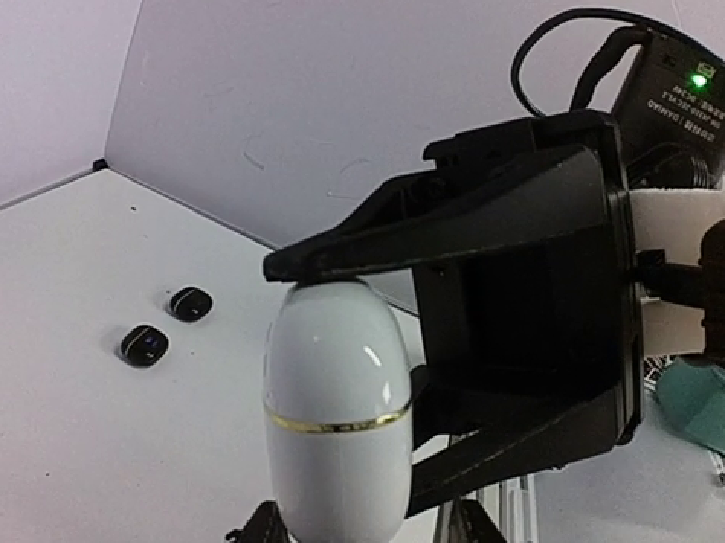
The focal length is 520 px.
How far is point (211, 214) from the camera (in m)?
0.902
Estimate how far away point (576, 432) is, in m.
0.114
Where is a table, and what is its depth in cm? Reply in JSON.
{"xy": [22, 479], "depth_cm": 33.8}
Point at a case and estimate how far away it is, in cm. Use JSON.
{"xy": [339, 417], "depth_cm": 7.0}
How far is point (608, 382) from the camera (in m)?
0.121
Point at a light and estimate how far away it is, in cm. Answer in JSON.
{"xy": [698, 80], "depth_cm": 16.2}
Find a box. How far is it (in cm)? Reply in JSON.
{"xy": [724, 411], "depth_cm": 74.9}
